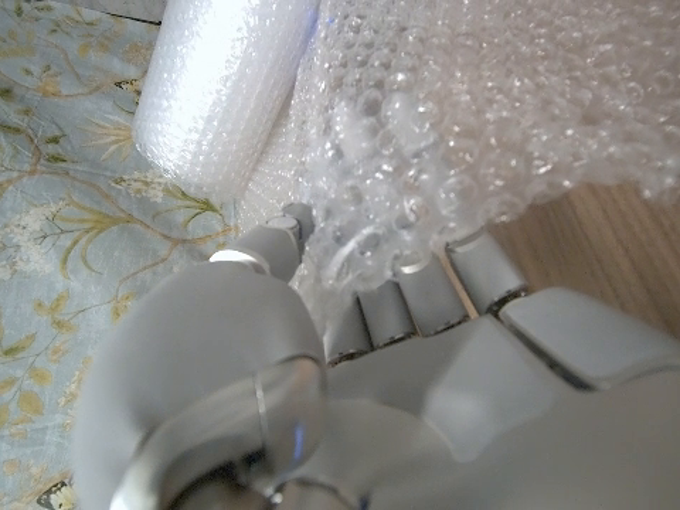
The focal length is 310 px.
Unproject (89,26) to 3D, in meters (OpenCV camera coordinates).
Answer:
(-0.568, -0.479, 0.768)

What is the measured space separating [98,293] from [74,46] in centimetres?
57.8

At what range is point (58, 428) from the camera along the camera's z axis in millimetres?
400

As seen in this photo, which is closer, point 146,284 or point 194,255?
point 146,284

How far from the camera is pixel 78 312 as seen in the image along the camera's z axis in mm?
464

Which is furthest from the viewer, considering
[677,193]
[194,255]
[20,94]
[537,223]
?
[20,94]

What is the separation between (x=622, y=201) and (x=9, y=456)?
0.621 m

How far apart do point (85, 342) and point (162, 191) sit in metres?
0.279

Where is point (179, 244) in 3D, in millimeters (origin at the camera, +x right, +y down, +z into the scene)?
(-280, -16, 571)

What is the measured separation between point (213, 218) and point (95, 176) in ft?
0.660

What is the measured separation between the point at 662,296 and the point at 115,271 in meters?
0.613

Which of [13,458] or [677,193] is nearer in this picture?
[677,193]

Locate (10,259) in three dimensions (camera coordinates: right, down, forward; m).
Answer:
(-0.468, 0.007, 0.479)

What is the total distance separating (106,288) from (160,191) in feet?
0.672

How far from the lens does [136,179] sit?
617 mm

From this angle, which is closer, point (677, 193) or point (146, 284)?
point (677, 193)

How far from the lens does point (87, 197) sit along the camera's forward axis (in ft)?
1.819

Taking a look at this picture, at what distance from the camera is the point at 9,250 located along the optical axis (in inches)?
19.11

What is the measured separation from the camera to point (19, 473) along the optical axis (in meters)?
0.373

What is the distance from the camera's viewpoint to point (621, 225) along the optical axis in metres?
0.160

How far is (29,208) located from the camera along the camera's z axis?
517 millimetres

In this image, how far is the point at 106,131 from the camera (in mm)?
652

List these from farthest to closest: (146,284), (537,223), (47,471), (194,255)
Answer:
1. (194,255)
2. (146,284)
3. (47,471)
4. (537,223)
